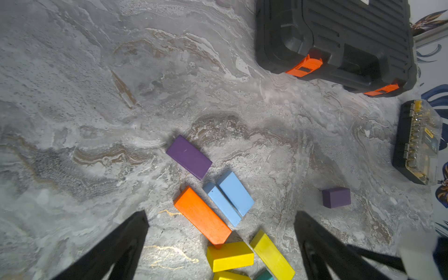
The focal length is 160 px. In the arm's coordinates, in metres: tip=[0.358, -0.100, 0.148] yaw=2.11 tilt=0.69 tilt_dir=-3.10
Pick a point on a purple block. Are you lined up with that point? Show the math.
Purple block: pixel (181, 151)
Where the gripper would land if lowered straight down: (185, 183)
Offset right in the picture: about -0.010 m
Offset up in the picture: about 0.042 m
Picture right, in the arm's axes = (cos(yaw), sin(yaw)) = (cos(2.11), sin(2.11)) = (-0.513, 0.858)
Picture up, in the arm's axes = (-sin(yaw), cos(yaw)) = (-0.858, -0.513)
Move = offset right * picture right + offset up * picture up = -0.010 * (-0.513, 0.858) + 0.042 * (-0.858, -0.513) = (-0.031, -0.030) m
Target = tip + move = (0.358, -0.100) + (-0.031, -0.030) = (0.327, -0.130) m
Length of the move = sqrt((-0.031)^2 + (-0.030)^2) = 0.043 m
Lined up (within 0.02 m)? 0.043 >= 0.02, so no
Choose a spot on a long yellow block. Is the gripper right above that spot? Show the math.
Long yellow block: pixel (262, 244)
Where the gripper would land if lowered straight down: (185, 183)
Offset right in the picture: about 0.116 m
Offset up in the picture: about -0.092 m
Picture right, in the arm's axes = (cos(yaw), sin(yaw)) = (cos(2.11), sin(2.11)) = (-0.513, 0.858)
Picture up, in the arm's axes = (-sin(yaw), cos(yaw)) = (-0.858, -0.513)
Move = offset right * picture right + offset up * picture up = 0.116 * (-0.513, 0.858) + (-0.092) * (-0.858, -0.513) = (0.019, 0.147) m
Target = tip + move = (0.358, -0.100) + (0.019, 0.147) = (0.377, 0.047) m
Length of the move = sqrt(0.019^2 + 0.147^2) = 0.148 m
Lined up (within 0.02 m)? 0.148 >= 0.02, so no
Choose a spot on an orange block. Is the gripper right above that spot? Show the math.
Orange block: pixel (190, 205)
Where the gripper would land if lowered straight down: (185, 183)
Offset right in the picture: about 0.004 m
Offset up in the picture: about -0.026 m
Picture right, in the arm's axes = (cos(yaw), sin(yaw)) = (cos(2.11), sin(2.11)) = (-0.513, 0.858)
Picture up, in the arm's axes = (-sin(yaw), cos(yaw)) = (-0.858, -0.513)
Move = offset right * picture right + offset up * picture up = 0.004 * (-0.513, 0.858) + (-0.026) * (-0.858, -0.513) = (0.020, 0.017) m
Target = tip + move = (0.358, -0.100) + (0.020, 0.017) = (0.378, -0.083) m
Length of the move = sqrt(0.020^2 + 0.017^2) = 0.026 m
Lined up (within 0.02 m)? 0.026 >= 0.02, so no
